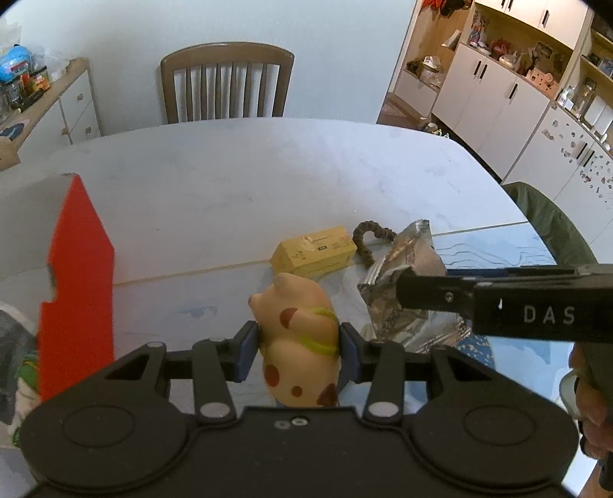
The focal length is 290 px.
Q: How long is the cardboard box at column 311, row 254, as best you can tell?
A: 8.1 cm, roughly.
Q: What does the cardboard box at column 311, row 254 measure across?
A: Best guess: 4.0 cm.
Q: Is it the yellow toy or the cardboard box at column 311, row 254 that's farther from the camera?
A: The cardboard box is the farther one.
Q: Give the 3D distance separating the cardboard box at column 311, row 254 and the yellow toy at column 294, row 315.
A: Close to 12.3 cm.
